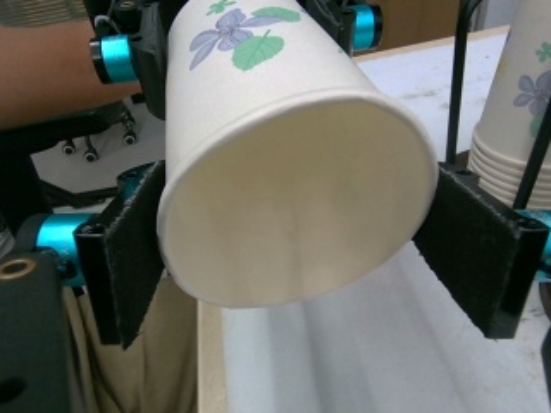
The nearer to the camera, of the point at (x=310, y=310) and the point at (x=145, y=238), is the point at (x=145, y=238).
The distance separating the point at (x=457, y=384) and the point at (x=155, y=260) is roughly 0.154 m.
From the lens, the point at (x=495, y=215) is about 0.076 m away.
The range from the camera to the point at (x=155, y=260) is 0.086 m.
